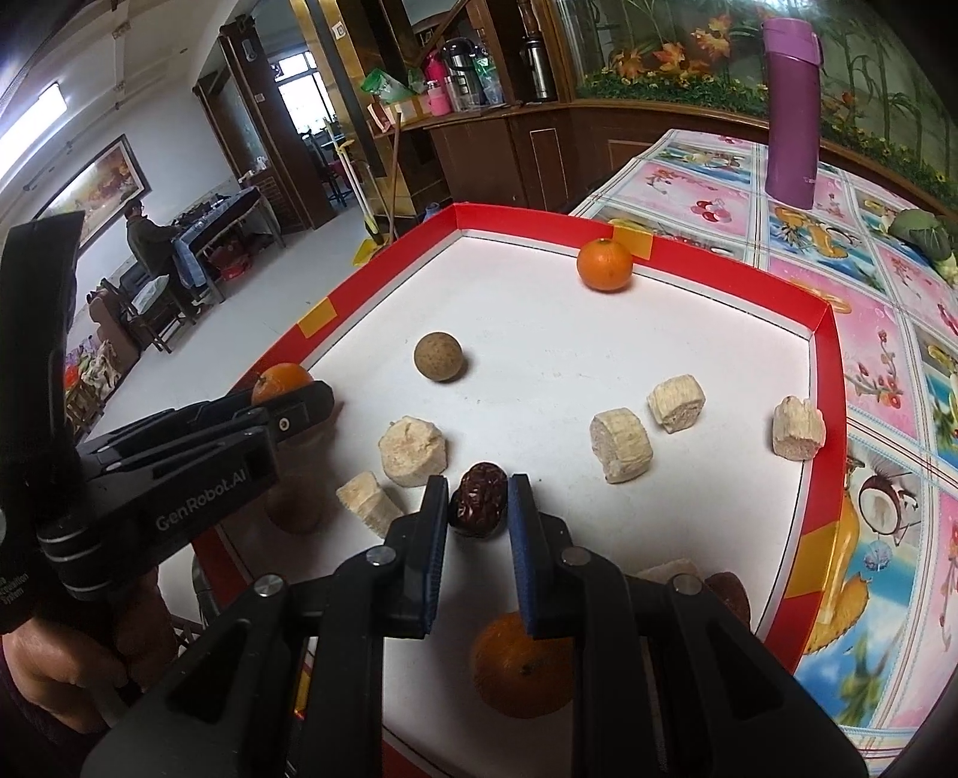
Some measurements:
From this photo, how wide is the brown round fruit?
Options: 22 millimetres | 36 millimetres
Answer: 22 millimetres
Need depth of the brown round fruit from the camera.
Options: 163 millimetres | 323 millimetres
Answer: 163 millimetres
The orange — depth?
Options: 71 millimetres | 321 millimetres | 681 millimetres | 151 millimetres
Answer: 71 millimetres
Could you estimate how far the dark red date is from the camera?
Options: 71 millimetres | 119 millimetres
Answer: 119 millimetres
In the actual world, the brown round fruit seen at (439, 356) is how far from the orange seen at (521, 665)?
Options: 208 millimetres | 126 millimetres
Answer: 126 millimetres
